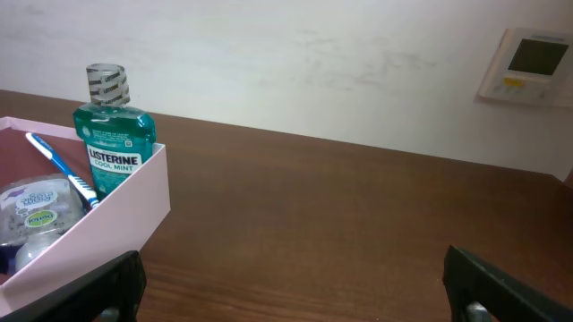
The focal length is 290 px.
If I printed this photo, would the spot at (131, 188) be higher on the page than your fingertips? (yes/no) yes
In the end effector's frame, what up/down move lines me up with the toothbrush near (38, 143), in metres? down by 0.048 m
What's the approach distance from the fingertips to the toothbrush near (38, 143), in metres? 0.231 m
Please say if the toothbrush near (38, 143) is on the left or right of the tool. left
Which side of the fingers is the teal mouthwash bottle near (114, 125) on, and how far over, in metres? left by 0.164 m
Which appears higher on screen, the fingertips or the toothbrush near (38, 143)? the toothbrush near (38, 143)
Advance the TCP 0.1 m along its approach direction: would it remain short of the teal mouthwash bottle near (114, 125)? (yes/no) yes
